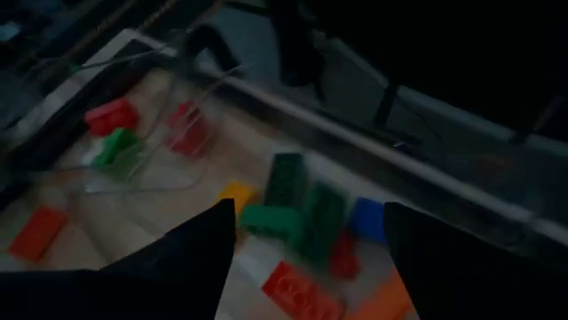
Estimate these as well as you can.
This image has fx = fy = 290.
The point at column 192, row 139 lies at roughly thirty-six centimetres from the camera.
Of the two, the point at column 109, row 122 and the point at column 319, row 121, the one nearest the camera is the point at column 319, row 121.
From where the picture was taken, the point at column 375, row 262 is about twenty-five centimetres away.
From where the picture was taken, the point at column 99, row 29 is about two hundred thirty-three centimetres away.
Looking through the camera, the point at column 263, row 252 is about twenty-nine centimetres away.
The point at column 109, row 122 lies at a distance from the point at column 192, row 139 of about sixteen centimetres.
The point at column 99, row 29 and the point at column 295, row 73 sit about one hundred eighty-eight centimetres from each other.
